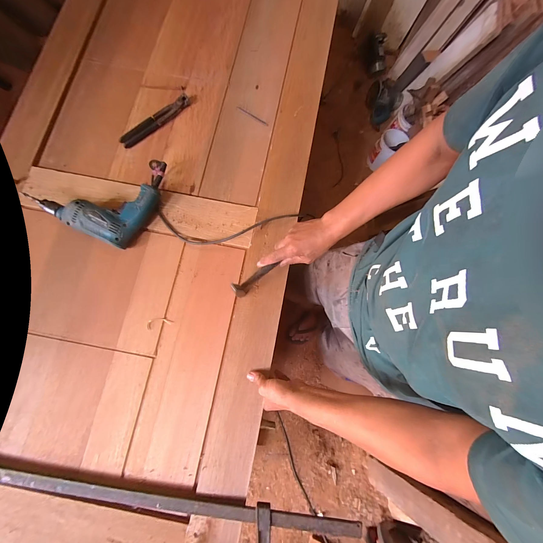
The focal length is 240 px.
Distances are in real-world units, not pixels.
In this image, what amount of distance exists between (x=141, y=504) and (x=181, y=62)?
43.73 inches

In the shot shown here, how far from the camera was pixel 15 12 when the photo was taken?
0.876 metres

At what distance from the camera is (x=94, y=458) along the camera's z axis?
518 millimetres

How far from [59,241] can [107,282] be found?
0.170 m

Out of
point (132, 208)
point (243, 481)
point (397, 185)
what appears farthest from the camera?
point (132, 208)

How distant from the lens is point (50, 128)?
68.5 cm

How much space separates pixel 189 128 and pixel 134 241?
0.351m

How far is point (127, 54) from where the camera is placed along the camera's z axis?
2.453 feet

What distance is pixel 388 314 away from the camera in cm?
36.6

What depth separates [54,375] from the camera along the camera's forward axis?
1.792ft

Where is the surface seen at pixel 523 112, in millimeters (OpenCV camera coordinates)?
(199, -126, 192)

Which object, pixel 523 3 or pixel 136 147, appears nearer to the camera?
pixel 136 147

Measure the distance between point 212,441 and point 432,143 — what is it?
0.699 metres

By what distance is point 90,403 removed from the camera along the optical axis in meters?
0.540

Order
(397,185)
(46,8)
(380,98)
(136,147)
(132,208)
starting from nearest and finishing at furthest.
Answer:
(397,185), (132,208), (136,147), (46,8), (380,98)

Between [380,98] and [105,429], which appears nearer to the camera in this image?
[105,429]

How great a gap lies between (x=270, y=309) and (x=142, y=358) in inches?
12.37

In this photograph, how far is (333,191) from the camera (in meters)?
1.659

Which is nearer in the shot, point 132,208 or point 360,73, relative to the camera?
point 132,208

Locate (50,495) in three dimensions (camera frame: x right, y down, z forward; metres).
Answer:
(-0.451, 0.456, 0.496)

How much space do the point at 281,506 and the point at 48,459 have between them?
1.066 metres

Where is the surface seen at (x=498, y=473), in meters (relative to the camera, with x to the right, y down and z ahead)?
(0.211, 0.187, 0.226)

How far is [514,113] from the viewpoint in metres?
0.199
